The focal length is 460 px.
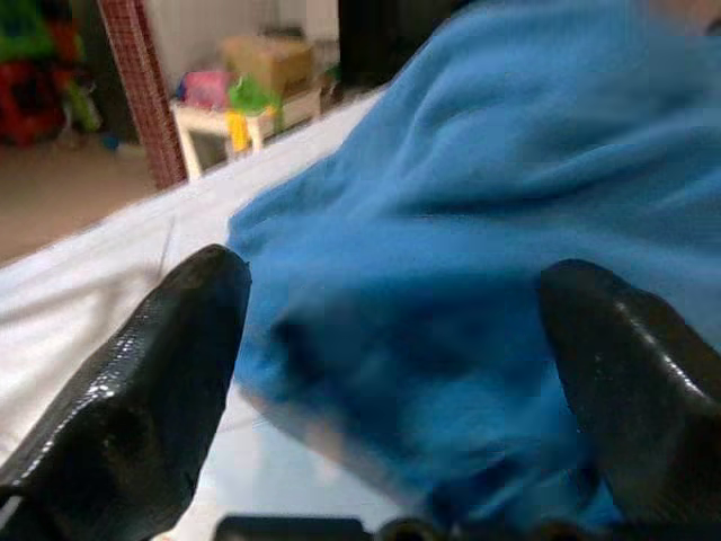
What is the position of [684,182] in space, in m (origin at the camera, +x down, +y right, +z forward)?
(-0.019, 0.072, 0.102)

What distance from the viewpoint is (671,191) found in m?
0.10

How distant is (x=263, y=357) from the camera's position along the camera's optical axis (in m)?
0.13

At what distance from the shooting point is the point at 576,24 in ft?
0.36

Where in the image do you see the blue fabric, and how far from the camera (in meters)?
[472, 225], 0.109 meters

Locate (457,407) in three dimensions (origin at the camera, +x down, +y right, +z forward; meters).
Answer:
(0.032, 0.023, 0.107)

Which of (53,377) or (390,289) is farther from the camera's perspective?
(53,377)

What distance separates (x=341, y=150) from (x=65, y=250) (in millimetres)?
185

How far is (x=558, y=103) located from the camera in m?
0.10

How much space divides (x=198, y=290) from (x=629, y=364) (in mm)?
71

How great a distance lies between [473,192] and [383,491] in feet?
0.31

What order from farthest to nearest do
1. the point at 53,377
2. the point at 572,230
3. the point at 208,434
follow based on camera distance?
the point at 53,377 > the point at 572,230 > the point at 208,434

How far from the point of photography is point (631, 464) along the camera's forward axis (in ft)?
0.24

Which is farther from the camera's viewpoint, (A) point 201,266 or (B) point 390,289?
(B) point 390,289

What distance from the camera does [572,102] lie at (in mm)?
104

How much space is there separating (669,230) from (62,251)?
286 mm

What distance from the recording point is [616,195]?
0.10m

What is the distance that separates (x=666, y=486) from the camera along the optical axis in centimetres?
6.6
